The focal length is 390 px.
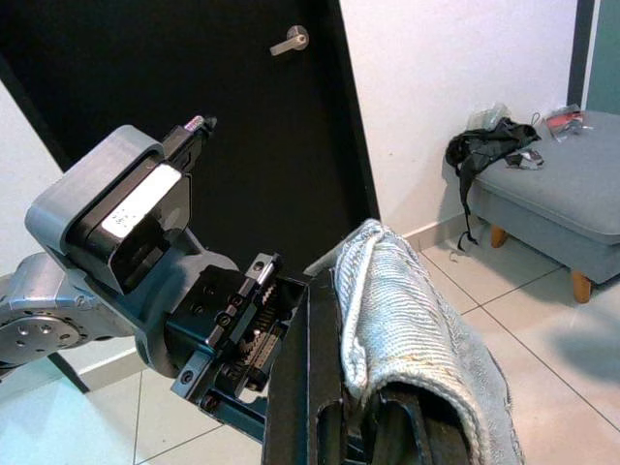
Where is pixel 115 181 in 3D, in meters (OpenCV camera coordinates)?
(-0.067, -0.014, 0.135)

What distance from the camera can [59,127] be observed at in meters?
0.986

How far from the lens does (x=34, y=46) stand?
0.901 meters

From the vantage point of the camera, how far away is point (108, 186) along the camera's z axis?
133 mm

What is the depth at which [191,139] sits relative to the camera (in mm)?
164

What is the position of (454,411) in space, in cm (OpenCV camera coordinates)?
(2.3, 3.0, 6.2)

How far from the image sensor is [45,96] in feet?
3.113

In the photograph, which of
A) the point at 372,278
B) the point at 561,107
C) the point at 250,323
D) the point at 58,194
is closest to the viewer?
the point at 372,278

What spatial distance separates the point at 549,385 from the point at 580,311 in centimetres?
24.3

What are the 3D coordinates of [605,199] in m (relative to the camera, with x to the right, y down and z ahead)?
(0.702, -0.053, 0.926)

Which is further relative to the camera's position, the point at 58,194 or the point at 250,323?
the point at 250,323

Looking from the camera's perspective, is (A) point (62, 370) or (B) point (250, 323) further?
(A) point (62, 370)

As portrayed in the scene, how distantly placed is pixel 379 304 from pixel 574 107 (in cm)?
157.1

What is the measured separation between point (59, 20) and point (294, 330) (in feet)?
3.612

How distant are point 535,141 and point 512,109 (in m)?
0.169

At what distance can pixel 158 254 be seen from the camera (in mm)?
177

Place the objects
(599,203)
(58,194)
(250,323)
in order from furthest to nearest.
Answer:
(599,203) → (250,323) → (58,194)

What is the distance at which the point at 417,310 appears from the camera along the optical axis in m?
0.077

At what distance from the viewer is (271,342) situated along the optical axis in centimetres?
18.5

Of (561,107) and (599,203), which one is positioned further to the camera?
(561,107)

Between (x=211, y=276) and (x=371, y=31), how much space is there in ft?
3.470

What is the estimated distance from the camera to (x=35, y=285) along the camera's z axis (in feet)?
0.774

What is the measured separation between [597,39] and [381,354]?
1.637 m
